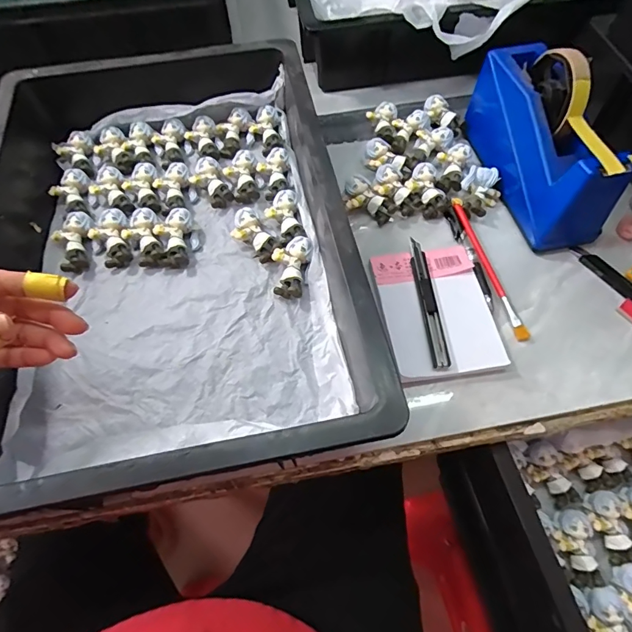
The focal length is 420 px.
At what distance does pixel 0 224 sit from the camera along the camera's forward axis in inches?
16.85

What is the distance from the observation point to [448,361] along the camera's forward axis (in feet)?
1.18

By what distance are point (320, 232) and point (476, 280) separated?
0.515ft

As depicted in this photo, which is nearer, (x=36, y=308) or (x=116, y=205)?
(x=36, y=308)

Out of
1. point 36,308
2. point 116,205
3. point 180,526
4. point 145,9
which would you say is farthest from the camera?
point 180,526

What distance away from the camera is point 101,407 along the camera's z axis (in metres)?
0.37

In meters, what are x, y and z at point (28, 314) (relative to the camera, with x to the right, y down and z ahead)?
(-0.201, -0.001, 0.295)

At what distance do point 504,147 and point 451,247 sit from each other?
0.14 metres

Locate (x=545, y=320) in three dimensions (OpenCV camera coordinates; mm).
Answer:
(215, 4, 397)

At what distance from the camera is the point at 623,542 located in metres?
0.41

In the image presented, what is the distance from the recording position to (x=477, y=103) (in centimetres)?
50.1

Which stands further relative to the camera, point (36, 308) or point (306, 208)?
point (306, 208)

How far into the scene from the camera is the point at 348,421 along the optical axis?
26.1 centimetres

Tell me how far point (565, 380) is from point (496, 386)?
6.1 centimetres

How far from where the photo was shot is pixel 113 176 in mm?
494

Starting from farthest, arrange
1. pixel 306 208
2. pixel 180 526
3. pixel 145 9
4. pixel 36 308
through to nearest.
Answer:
pixel 180 526 > pixel 145 9 > pixel 306 208 > pixel 36 308

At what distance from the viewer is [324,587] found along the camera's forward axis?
0.44 m

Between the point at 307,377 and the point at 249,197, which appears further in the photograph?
the point at 249,197

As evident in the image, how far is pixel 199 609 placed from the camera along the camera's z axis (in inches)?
14.76

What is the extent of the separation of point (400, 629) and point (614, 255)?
0.45 meters

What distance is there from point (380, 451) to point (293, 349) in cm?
11.5

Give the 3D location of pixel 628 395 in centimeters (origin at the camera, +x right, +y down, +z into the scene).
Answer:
(26.8, 6.8, 36.3)

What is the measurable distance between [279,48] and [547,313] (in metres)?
0.38
